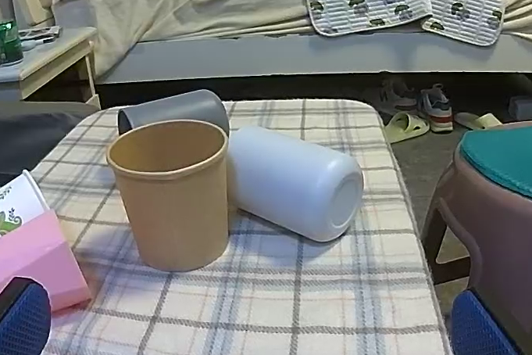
Pushing the white paper cup at (12, 206) away from the brown cup at (151, 160): left or right, camera view?
Answer:
left
Putting the purple stool at (528, 249) and the white paper cup at (12, 206) in a lunchbox without changing their sideways order in the image, on which side does the purple stool at (528, 249) end up: left or right?
Answer:
right
Scanning the photo from the right edge inward, does the purple stool at (528, 249) show up later than the brown cup at (151, 160)?
Answer:
no
